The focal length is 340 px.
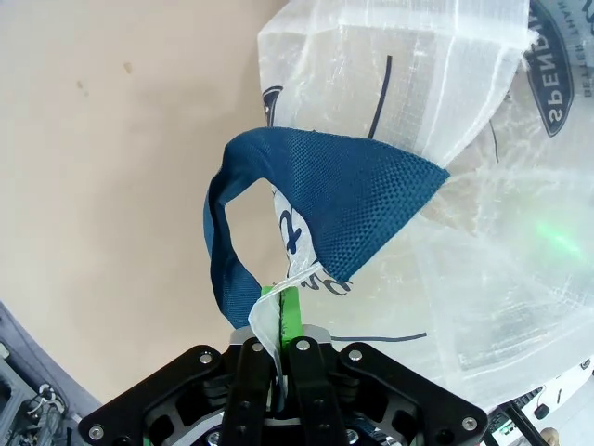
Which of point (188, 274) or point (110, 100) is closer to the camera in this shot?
point (110, 100)

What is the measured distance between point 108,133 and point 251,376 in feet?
1.028

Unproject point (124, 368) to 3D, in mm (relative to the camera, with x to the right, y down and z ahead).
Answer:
(-253, 207, 421)

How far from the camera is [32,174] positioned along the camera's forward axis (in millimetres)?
302

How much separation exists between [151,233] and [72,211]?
0.335 feet

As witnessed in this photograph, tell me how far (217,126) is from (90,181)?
0.155 meters

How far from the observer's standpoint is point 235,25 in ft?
0.932

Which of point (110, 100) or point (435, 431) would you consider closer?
point (435, 431)

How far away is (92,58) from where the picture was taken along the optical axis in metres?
0.270

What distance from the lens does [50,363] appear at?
143.3 cm

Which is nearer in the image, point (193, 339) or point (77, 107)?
point (77, 107)

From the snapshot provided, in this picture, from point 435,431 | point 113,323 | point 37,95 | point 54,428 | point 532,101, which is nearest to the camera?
point 435,431

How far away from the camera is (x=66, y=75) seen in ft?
0.888

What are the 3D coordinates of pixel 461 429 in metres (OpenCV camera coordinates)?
(0.044, 0.053, 0.070)

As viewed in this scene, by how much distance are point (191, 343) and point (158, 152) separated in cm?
25.0

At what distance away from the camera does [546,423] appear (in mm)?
984

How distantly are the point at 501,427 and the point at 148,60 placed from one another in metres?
1.340

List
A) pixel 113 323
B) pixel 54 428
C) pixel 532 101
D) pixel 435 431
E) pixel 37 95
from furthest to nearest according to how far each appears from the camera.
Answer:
1. pixel 54 428
2. pixel 113 323
3. pixel 37 95
4. pixel 532 101
5. pixel 435 431

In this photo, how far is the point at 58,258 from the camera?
1.134 feet

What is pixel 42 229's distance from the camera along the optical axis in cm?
32.8

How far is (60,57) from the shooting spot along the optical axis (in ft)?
0.855

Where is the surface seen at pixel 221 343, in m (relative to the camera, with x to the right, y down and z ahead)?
(-0.100, 0.154, 0.422)

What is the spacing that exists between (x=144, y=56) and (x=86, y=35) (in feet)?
0.245
